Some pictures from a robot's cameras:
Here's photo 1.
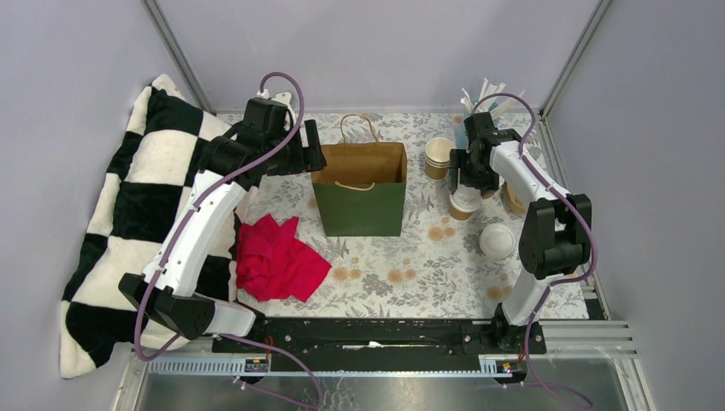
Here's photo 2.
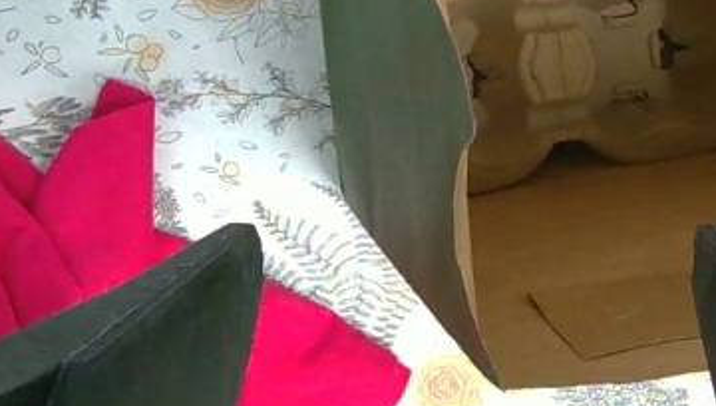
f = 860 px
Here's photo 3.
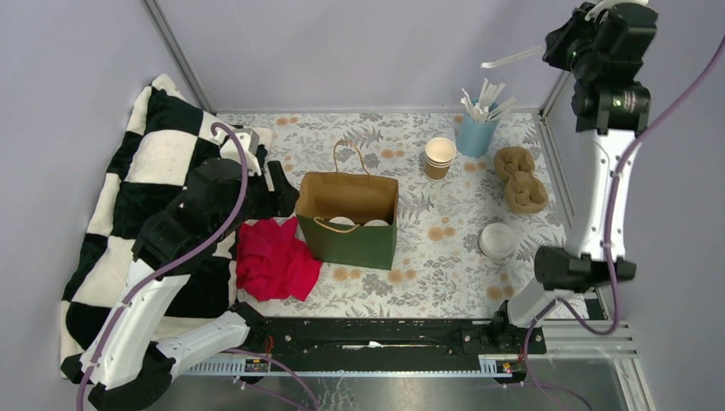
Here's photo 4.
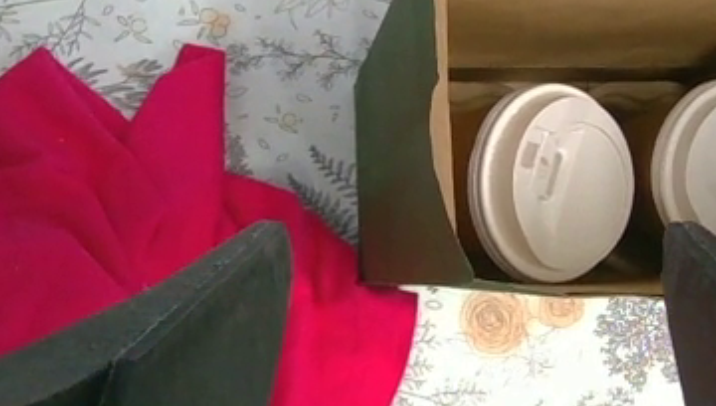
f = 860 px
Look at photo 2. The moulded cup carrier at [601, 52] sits 39.4 cm from the camera.
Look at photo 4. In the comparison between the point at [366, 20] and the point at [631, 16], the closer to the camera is the point at [631, 16].
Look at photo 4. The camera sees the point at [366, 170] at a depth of 42.0 cm.
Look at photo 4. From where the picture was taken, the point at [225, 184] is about 46.4 cm away.
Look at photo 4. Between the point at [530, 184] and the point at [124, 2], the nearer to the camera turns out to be the point at [530, 184].
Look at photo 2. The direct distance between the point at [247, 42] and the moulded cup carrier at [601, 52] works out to 16.9 cm.
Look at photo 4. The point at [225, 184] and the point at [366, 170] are 8.5 cm apart.
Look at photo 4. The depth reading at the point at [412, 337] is 45.9 cm.
